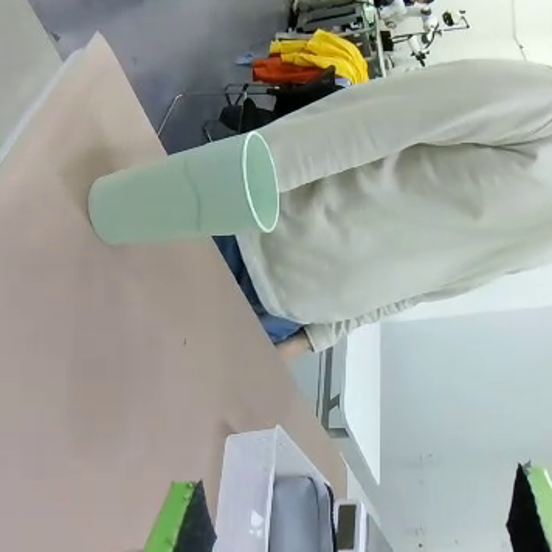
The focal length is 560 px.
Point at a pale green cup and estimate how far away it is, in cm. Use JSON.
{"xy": [182, 193], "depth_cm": 44.2}
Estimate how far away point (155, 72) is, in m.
2.161
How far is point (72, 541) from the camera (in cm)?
40.6
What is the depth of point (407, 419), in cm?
359.4
